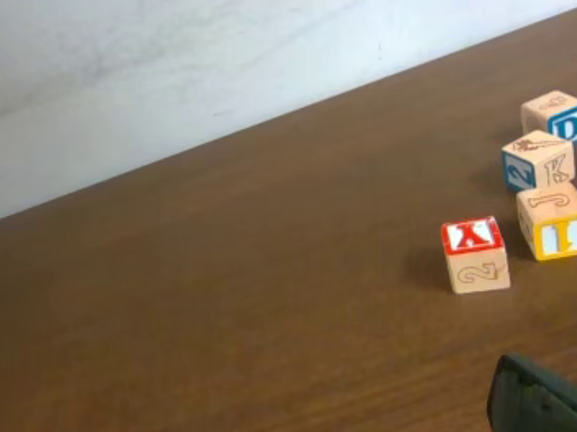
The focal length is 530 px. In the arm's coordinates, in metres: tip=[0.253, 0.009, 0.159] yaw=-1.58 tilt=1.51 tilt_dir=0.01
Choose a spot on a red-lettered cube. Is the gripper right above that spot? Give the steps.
Red-lettered cube: at (474, 251)
Spot straight below the gripper: below the image
Offset right in the image ≈ 0.091 m
Offset up in the image ≈ 0.175 m
Image right, in the arm's axes = (cos(yaw), sin(yaw)) = (cos(-1.58), sin(-1.58)) = (-0.009, -1.000)
Image up, in the arm's axes = (-sin(yaw), cos(yaw)) = (1.000, -0.009)
Move = offset right × image right + offset up × image up = 0.091 × (-0.009, -1.000) + 0.175 × (1.000, -0.009) = (0.174, -0.093) m
Target = tip + move = (0.253, 0.009) + (0.174, -0.093) = (0.427, -0.084) m
Distance to move = √(0.174² + (-0.093)²) = 0.197 m
Lined up (within 0.02 m)? 0.197 ≥ 0.02, so no
